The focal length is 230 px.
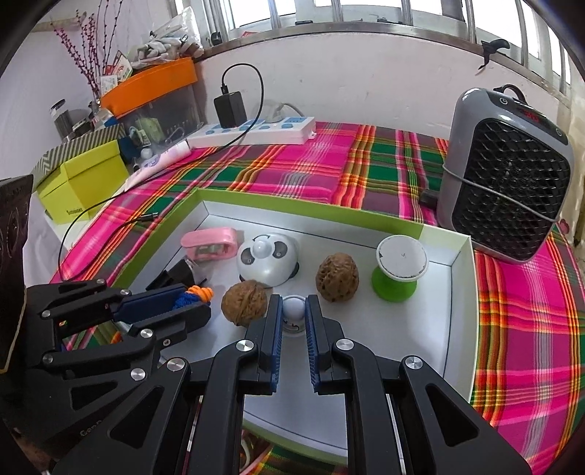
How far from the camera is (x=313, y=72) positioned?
0.368m

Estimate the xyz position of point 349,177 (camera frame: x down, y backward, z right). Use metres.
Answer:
(-0.077, -0.242, 0.066)

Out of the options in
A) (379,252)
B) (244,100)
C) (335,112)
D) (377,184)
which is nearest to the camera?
(379,252)

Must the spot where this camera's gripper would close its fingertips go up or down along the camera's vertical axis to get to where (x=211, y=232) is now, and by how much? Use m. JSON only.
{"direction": "up", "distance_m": 0.046}

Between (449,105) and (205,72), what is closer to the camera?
(449,105)

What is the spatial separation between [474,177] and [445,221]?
0.160ft

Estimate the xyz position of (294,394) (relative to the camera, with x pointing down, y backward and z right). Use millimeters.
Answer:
(85, -107, 2)

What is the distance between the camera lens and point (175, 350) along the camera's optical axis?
0.132m

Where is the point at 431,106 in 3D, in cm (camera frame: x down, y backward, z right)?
(-27.5, -31.9, 28.0)

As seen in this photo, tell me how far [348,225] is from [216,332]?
0.396ft

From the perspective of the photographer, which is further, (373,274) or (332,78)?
(332,78)

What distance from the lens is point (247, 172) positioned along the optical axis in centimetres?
27.7

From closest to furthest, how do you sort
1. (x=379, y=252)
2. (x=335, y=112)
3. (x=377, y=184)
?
(x=379, y=252), (x=377, y=184), (x=335, y=112)

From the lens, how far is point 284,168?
0.900 ft

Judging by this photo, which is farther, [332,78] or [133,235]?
[332,78]

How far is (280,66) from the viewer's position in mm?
378

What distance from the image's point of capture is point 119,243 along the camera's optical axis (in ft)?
0.753

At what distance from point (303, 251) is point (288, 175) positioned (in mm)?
121

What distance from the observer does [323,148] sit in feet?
0.995

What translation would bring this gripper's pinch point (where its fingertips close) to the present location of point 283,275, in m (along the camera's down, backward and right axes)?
(-0.016, -0.025, -0.006)

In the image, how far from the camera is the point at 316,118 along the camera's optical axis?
44.4 centimetres

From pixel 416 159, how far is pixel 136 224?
1.284ft

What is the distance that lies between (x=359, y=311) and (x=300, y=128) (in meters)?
0.277

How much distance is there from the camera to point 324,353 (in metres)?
0.073

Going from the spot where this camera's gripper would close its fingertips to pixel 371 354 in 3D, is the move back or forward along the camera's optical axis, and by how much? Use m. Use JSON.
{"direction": "back", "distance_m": 0.058}

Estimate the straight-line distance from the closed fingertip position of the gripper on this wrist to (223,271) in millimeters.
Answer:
72

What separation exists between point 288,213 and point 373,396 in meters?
0.146
